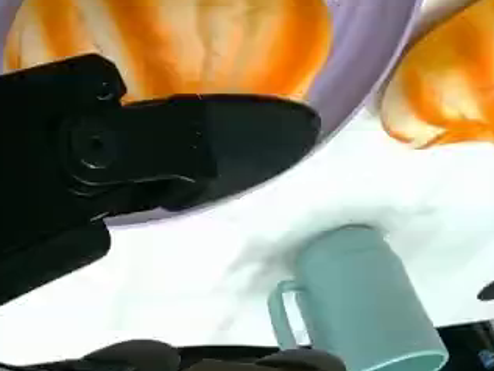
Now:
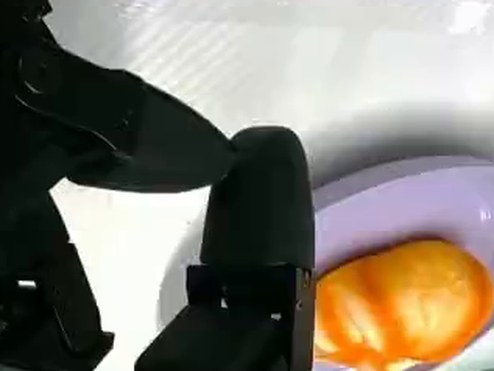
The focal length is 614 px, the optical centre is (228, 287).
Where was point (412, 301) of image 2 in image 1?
[185, 9]
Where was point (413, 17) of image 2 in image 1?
out of view
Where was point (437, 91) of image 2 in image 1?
out of view
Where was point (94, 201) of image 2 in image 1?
out of view
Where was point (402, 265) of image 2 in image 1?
out of view
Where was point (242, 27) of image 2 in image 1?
out of view
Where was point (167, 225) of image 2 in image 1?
out of view
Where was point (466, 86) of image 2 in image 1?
out of view
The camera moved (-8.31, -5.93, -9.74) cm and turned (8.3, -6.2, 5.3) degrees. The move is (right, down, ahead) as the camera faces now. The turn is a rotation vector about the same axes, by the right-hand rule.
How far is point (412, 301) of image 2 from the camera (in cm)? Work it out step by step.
Match in image 1: (185, 9)
Lens distortion: small
With the camera's turn undone = (185, 9) rotated by (-8.3, 6.2, -5.3) degrees = (232, 113)
Parallax in y = 113 − 301 = -188 px
Pixels from centre = 113 − 287 = -174 px
Depth = (focal length × move down − pixels from centre × move ahead) ÷ parallax = (614 × (-5.93) − (-174) × (-9.74)) ÷ (-188) = (-3641.02 − 1694.76) ÷ (-188) = -5335.78 ÷ (-188) = 28.4 cm
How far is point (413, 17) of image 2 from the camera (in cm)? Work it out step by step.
Match in image 1: out of view, so can't triangulate
Depth by eye ≈ 20.9 cm
